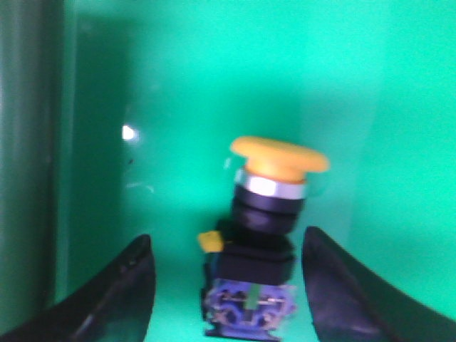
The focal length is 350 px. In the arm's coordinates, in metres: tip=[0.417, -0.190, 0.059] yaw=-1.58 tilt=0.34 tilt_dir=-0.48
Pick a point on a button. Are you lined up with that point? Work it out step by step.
Button: pixel (262, 235)
Going straight down, the gripper lands at: (232, 258)
Offset right in the picture ≈ 0.010 m
Offset up in the picture ≈ 0.007 m
Picture right, in the arm's axes = (cos(yaw), sin(yaw)) = (cos(-1.58), sin(-1.58)) = (-0.009, -1.000)
Picture up, in the arm's axes = (-sin(yaw), cos(yaw)) = (1.000, -0.009)
Move = offset right × picture right + offset up × picture up = 0.010 × (-0.009, -1.000) + 0.007 × (1.000, -0.009) = (0.007, -0.010) m
Target = tip + move = (0.417, -0.190) + (0.007, -0.010) = (0.424, -0.200) m
Distance to move = √(0.007² + (-0.010)²) = 0.012 m
Lined up (within 0.02 m)? 0.012 < 0.02, so yes
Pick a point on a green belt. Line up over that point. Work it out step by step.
Green belt: pixel (214, 85)
Going straight down, the gripper lands at: (232, 258)
Offset right in the picture ≈ -0.002 m
Offset up in the picture ≈ 0.061 m
Picture right, in the arm's axes = (cos(yaw), sin(yaw)) = (cos(-1.58), sin(-1.58)) = (-0.009, -1.000)
Picture up, in the arm's axes = (-sin(yaw), cos(yaw)) = (1.000, -0.009)
Move = offset right × picture right + offset up × picture up = -0.002 × (-0.009, -1.000) + 0.061 × (1.000, -0.009) = (0.061, 0.001) m
Target = tip + move = (0.417, -0.190) + (0.061, 0.001) = (0.478, -0.189) m
Distance to move = √(0.061² + 0.001²) = 0.061 m
Lined up to begin with (within 0.02 m)? 0.061 ≥ 0.02, so no
